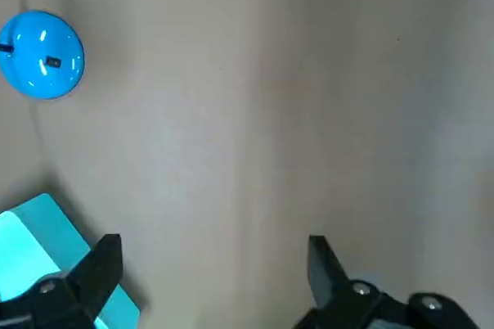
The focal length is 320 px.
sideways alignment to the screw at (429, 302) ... 6.5 centimeters right
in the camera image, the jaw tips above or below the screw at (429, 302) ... above
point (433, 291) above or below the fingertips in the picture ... below
